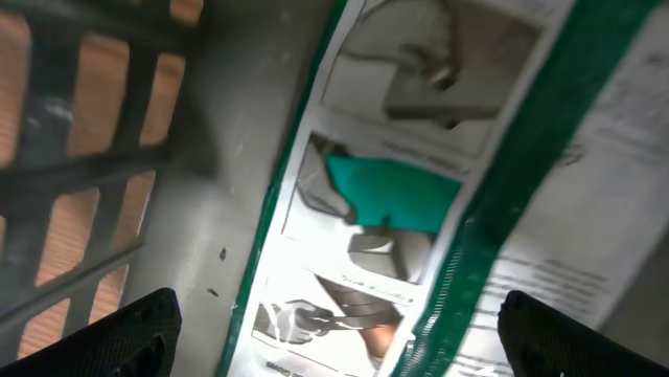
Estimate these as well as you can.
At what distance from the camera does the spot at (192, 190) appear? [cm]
11.6
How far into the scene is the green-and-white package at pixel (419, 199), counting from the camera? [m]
0.112
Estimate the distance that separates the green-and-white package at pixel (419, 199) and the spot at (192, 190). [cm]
7.7
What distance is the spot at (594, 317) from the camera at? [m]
0.126
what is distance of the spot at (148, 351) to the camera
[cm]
8.3
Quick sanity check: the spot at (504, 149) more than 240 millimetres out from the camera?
no
